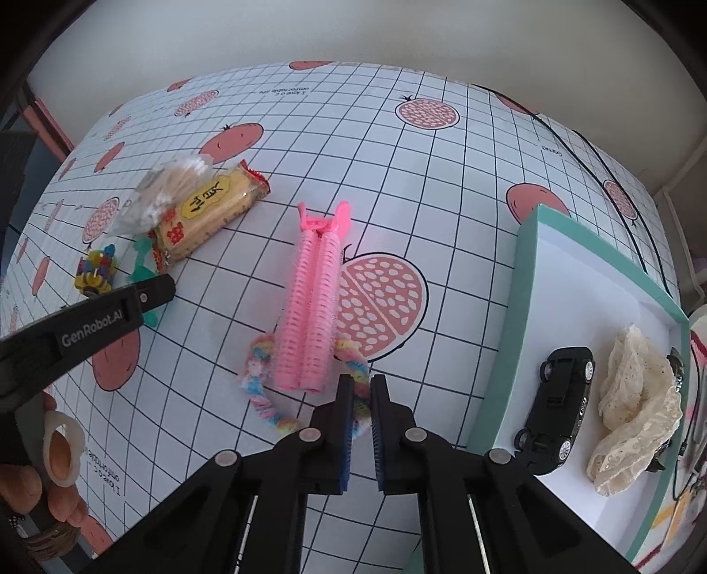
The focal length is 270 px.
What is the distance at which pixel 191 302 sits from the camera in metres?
0.156

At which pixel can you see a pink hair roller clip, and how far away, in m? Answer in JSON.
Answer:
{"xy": [315, 304], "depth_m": 0.139}

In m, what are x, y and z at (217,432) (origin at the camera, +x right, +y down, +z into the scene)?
(-0.082, 0.071, 0.131)

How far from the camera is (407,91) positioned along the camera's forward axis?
0.742 feet

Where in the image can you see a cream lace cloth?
(636, 408)

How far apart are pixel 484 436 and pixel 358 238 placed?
0.134m

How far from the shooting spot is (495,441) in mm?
99

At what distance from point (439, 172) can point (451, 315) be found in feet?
0.377

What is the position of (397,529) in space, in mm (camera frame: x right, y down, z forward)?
(22, 121, 114)

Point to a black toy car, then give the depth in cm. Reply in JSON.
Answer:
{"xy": [559, 408], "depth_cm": 10.6}

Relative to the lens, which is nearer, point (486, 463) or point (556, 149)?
point (486, 463)

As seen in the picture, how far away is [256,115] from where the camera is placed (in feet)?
0.714

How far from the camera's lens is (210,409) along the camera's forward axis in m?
0.135

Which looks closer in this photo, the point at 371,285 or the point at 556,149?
the point at 371,285

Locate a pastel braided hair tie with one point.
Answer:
(261, 398)

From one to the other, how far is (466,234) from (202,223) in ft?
0.570

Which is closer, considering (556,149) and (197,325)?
(197,325)

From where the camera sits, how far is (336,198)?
0.579 feet

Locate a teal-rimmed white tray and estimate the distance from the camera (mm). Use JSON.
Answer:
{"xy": [526, 265], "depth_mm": 136}

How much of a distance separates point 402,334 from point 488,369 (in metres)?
0.054

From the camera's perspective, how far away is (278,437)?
0.131 metres

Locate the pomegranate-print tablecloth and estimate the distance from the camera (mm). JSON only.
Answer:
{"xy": [442, 176], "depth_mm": 183}

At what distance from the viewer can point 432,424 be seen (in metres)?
0.132
